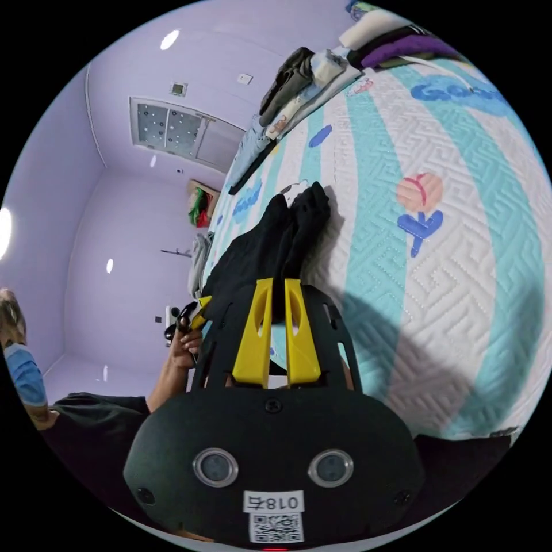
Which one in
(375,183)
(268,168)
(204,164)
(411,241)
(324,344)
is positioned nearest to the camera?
(324,344)

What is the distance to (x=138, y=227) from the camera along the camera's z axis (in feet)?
6.20

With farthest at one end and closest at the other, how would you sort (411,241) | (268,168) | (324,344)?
(268,168)
(411,241)
(324,344)

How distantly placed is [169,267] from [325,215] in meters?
2.66

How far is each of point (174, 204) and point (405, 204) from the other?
2953mm

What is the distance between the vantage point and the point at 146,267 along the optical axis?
200.3 centimetres

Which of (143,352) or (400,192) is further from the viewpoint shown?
(143,352)

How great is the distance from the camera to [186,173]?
1.85 meters

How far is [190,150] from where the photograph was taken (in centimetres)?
143.4

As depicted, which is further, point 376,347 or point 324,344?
point 376,347

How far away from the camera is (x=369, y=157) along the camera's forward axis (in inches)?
6.18

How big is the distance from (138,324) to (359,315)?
2.98 m

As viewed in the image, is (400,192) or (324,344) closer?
(324,344)

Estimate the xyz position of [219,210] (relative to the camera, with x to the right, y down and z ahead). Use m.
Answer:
(-0.341, -0.421, 0.873)

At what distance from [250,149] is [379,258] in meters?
0.65

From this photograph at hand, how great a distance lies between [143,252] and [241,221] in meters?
2.44

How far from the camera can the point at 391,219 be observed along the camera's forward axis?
0.13 m

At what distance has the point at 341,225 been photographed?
0.18 metres

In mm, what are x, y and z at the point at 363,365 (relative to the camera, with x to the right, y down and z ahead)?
(79, 77, 125)

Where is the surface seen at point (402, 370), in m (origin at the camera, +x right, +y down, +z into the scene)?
(0.100, 0.071, 0.093)

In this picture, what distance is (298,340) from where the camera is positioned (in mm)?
74

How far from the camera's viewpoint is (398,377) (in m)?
0.10

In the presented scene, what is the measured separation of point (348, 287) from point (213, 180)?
2.59m
